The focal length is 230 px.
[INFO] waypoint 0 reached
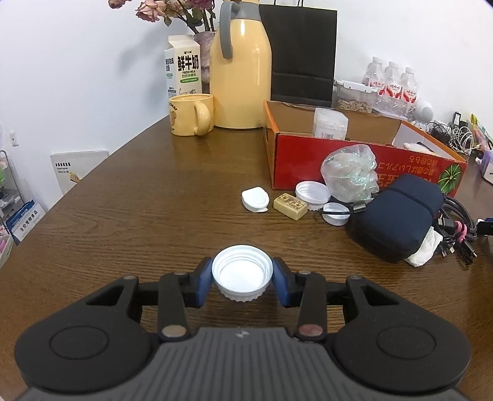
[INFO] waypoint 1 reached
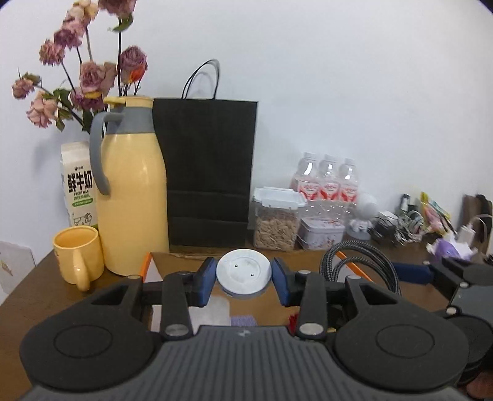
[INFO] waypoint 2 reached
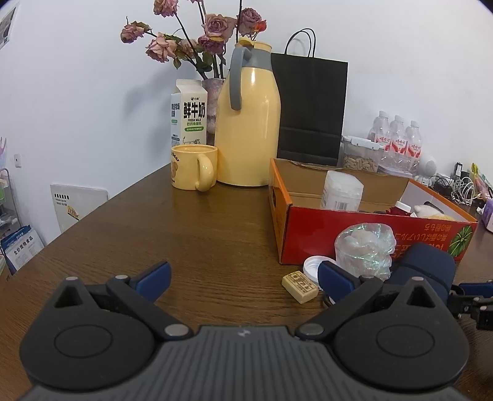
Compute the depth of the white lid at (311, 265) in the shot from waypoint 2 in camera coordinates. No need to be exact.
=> I'd say 22 centimeters.
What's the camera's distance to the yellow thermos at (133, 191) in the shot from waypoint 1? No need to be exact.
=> I'd estimate 34 centimeters.
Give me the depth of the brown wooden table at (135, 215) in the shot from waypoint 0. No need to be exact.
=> Close to 24 centimeters.
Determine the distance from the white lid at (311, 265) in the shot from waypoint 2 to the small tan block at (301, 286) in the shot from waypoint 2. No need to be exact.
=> It's about 3 centimeters.
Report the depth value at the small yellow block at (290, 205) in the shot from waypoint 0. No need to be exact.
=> The depth is 24 centimeters.
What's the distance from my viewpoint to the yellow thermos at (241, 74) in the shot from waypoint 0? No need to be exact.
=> The camera is 43 centimeters from the yellow thermos at (241, 74) in the shot from waypoint 0.
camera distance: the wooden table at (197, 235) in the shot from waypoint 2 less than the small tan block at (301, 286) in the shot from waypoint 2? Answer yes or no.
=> no
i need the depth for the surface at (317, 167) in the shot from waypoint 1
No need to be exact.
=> Close to 60 centimeters.
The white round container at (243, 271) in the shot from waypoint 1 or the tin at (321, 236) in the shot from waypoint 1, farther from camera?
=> The tin.
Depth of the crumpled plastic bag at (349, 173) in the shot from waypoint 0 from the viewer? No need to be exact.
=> Depth: 21 centimeters.
